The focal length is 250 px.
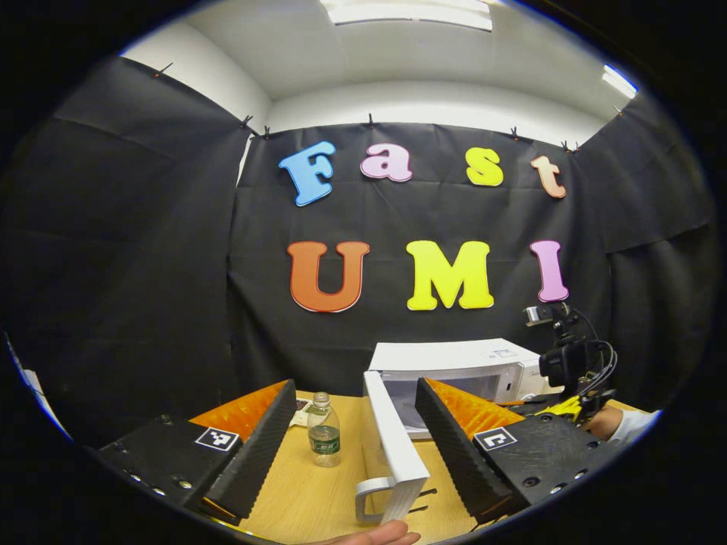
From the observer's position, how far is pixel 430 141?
0.959 m

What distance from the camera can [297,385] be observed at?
0.786 meters

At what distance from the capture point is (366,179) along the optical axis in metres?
0.953

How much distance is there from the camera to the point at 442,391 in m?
0.121

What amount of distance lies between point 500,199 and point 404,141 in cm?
53.0

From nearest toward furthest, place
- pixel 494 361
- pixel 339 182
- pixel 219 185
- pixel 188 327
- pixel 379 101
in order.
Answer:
pixel 494 361 < pixel 188 327 < pixel 219 185 < pixel 339 182 < pixel 379 101

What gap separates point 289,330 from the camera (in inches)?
32.14

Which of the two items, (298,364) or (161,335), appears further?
(298,364)

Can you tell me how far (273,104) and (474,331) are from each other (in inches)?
75.84

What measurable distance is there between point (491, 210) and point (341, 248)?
2.112ft

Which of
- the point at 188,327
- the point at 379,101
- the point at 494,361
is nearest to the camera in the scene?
the point at 494,361

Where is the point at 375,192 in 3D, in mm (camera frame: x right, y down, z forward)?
(48, -371, 940)

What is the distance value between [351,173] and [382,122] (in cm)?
43.6

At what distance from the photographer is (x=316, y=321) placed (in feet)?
2.705

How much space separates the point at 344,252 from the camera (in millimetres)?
882

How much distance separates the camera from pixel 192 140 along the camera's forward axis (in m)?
0.617

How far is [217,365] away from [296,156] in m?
1.049

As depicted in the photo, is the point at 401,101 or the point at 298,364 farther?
the point at 401,101

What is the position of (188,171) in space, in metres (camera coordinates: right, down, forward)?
(-0.631, -0.418, 0.630)

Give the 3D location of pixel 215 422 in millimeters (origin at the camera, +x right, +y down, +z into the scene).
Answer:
(-66, 76, 73)

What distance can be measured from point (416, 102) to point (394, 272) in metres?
1.162

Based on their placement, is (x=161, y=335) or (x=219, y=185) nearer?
(x=161, y=335)

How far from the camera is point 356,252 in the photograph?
884mm
